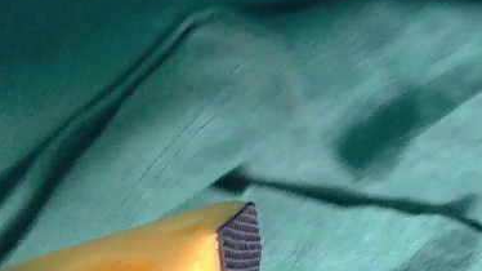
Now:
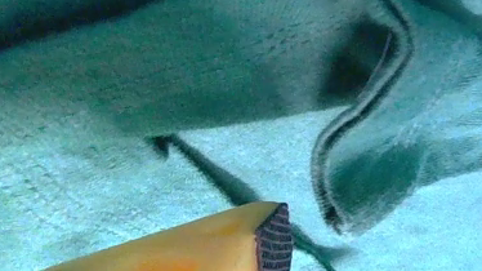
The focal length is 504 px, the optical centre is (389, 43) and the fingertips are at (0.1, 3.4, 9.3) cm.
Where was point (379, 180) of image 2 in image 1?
[381, 134]
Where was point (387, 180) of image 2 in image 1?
[387, 131]
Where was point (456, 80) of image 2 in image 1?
[379, 38]
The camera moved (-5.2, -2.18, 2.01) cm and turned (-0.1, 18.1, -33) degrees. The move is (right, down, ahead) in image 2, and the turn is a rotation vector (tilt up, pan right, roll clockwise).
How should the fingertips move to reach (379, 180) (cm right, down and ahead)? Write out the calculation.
Same point in image 1: (381, 134)
Lens distortion: small
With the camera's turn undone = (381, 134) rotated by (0.1, -18.1, 33) degrees = (171, 72)
Disparity in x = 171 - 379 = -208 px
Pixels from centre = 171 - 389 = -218 px
Depth = (focal length * move right - pixels from centre * move ahead) / disparity = (504 * (-5.2) - (-218) * 2.01) / (-208) = (-2620.8 - (-438.18)) / (-208) = -2182.62 / (-208) = 10.5 cm
Right of the camera = (x - centre x) * depth / focal length = (379 - 389) * 10.5 / 504 = -0.2 cm
Down from the camera = (y - centre y) * depth / focal length = (180 - 43) * 10.5 / 504 = 2.9 cm
From the fingertips = (right, down, depth) - fingertips = (-0.2, 2.9, 10.5) - (0.1, 3.4, 9.3) = (-0.3, -0.5, 1.2) cm
Between the fingers? maybe
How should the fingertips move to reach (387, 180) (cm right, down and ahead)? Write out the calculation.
Same point in image 1: (387, 131)
Lens distortion: small
With the camera's turn undone = (387, 131) rotated by (0.1, -18.1, 33) degrees = (179, 73)
Disparity in x = 179 - 387 = -208 px
Pixels from centre = 179 - 389 = -210 px
Depth = (focal length * move right - pixels from centre * move ahead) / disparity = (504 * (-5.2) - (-210) * 2.01) / (-208) = (-2620.8 - (-422.1)) / (-208) = -2198.7 / (-208) = 10.6 cm
Right of the camera = (x - centre x) * depth / focal length = (387 - 389) * 10.6 / 504 = 0.0 cm
Down from the camera = (y - centre y) * depth / focal length = (180 - 43) * 10.6 / 504 = 2.9 cm
From the fingertips = (right, down, depth) - fingertips = (0.0, 2.9, 10.6) - (0.1, 3.4, 9.3) = (-0.1, -0.5, 1.3) cm
Between the fingers? maybe
